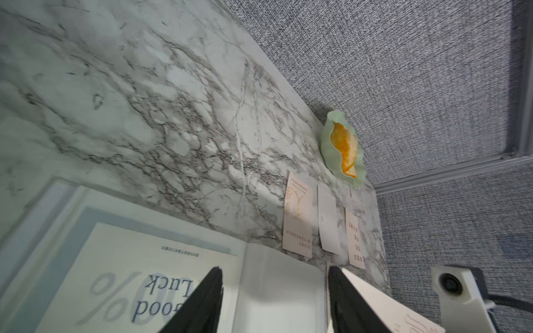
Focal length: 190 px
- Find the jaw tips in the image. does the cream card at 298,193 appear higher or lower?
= higher
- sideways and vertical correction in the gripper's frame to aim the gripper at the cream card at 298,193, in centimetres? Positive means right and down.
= [+5.6, +13.2]
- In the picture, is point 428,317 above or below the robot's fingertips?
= below
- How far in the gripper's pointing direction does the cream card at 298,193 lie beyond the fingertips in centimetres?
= 26.8
